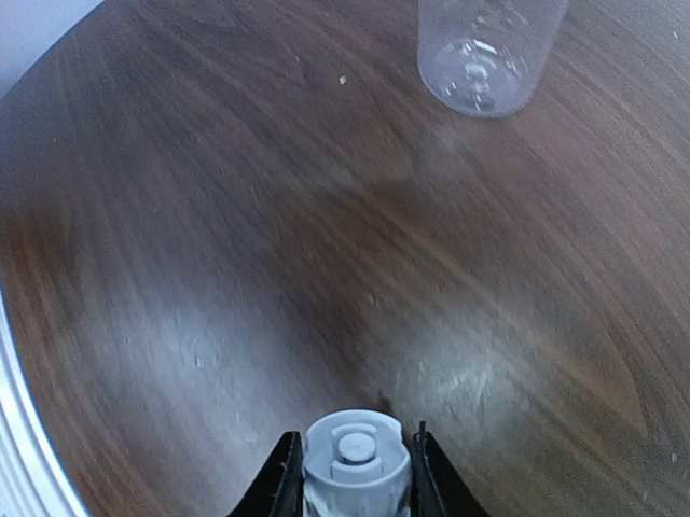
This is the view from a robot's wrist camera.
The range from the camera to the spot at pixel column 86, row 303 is 18 cm.
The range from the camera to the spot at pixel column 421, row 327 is 15 cm.
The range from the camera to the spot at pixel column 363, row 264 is 16 cm.
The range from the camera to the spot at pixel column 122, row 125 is 21 cm.
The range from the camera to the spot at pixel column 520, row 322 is 15 cm.
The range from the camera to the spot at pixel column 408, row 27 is 21 cm.
